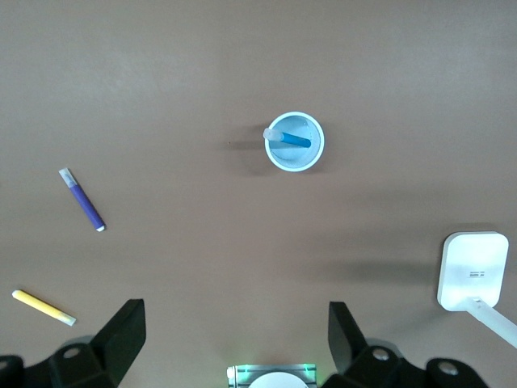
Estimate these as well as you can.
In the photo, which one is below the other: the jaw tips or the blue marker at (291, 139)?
the jaw tips
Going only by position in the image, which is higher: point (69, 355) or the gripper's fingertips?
the gripper's fingertips
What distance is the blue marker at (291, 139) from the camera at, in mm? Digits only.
515
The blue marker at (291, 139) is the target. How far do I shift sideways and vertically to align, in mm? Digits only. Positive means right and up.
(65, 110)
